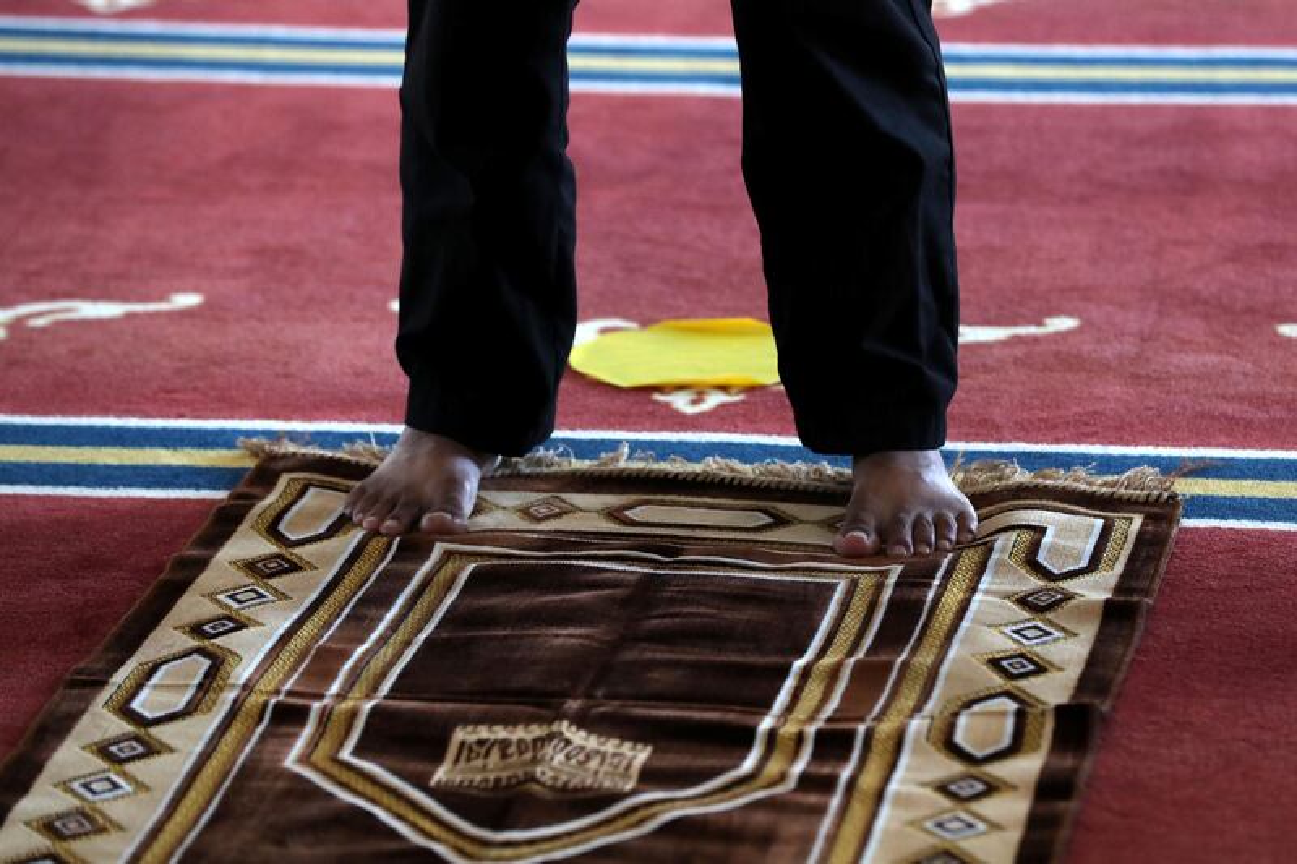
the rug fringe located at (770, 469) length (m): 0.70
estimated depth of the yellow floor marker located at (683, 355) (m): 2.56
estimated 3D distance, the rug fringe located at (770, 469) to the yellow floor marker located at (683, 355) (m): 0.29
